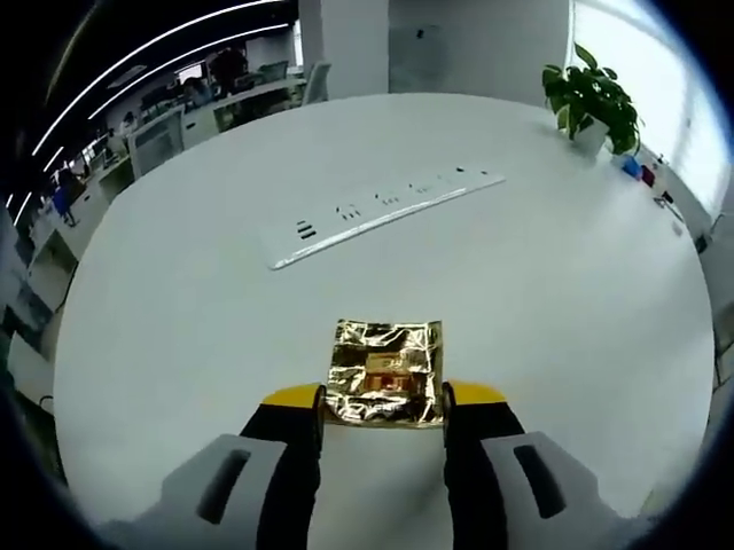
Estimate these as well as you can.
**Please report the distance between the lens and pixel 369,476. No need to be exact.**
9cm.

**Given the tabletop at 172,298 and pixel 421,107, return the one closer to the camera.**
The tabletop at 172,298.

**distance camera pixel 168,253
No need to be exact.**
20cm.

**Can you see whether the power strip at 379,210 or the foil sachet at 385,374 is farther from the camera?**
The power strip.

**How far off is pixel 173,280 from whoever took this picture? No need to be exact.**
17cm.

